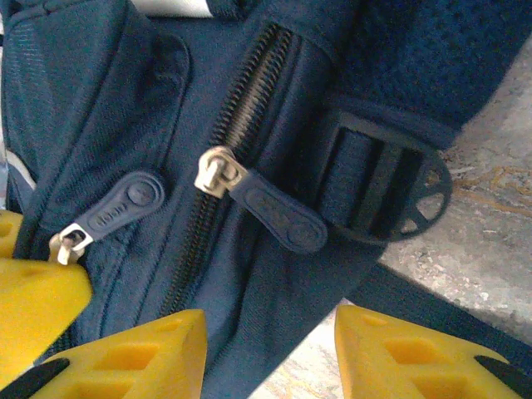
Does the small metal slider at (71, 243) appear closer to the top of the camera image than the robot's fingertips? Yes.
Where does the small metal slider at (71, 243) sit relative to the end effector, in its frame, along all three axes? 0.067 metres to the left, 0.013 metres up and 0.022 metres forward in the gripper frame.
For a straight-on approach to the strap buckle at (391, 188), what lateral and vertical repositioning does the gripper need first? That's 0.041 metres to the right and 0.028 metres up.
